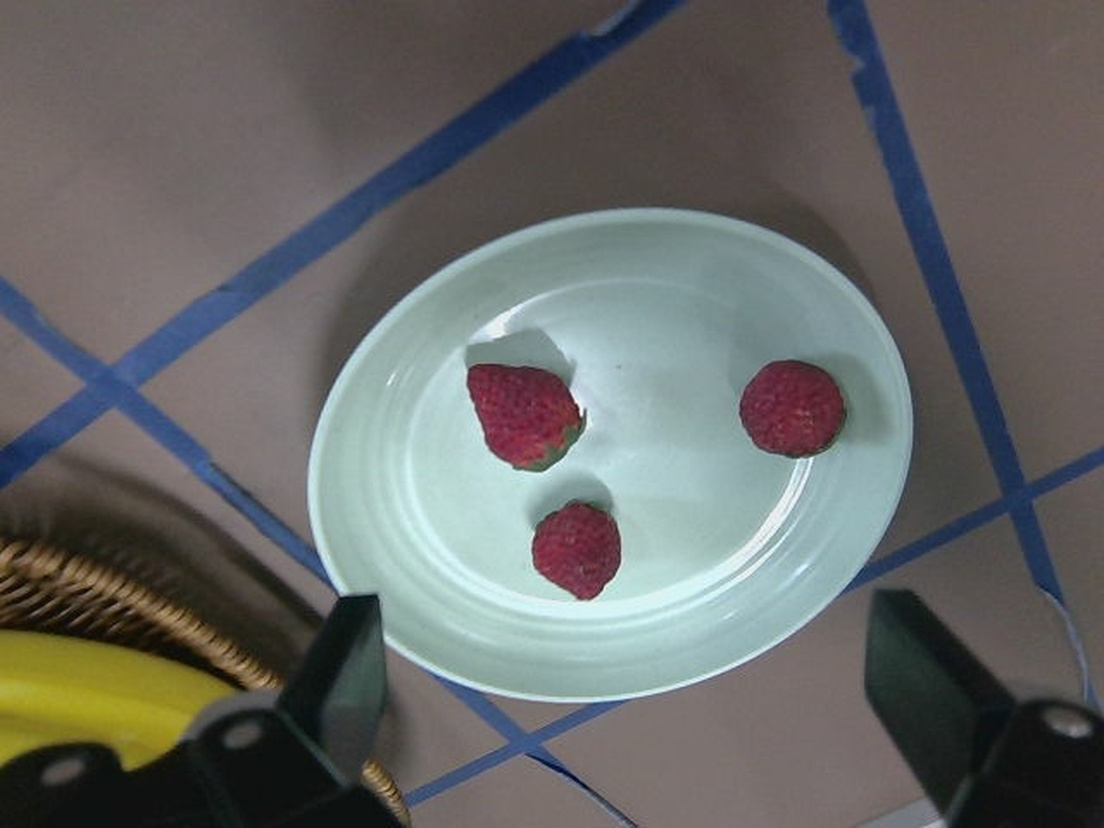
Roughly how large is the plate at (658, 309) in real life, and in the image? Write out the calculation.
Actual span ~ 19.1 cm
Endpoints: (315, 539), (902, 371)
Apparent span = sqrt((902 - 315)**2 + (539 - 371)**2) = 611 px
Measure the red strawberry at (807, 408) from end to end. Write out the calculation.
Actual span ~ 3.2 cm
Endpoints: (740, 408), (844, 408)
Apparent span = 844 - 740 = 104 px
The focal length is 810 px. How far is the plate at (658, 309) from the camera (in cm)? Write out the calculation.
Distance from the camera = focal length * actual span / apparent span = 810 * 19.1 / 611 = 25.3 cm
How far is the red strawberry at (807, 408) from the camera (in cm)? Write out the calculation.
Distance from the camera = focal length * actual span / apparent span = 810 * 3.2 / 104 = 24.9 cm
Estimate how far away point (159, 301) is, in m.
0.233
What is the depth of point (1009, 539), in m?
0.338
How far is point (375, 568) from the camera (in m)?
0.276
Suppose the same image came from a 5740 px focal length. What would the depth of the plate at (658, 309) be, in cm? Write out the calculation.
Distance from the camera = focal length * actual span / apparent span = 5740 * 19.1 / 611 = 179.4 cm
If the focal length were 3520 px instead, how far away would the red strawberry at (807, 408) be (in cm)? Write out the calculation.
Distance from the camera = focal length * actual span / apparent span = 3520 * 3.2 / 104 = 108.3 cm
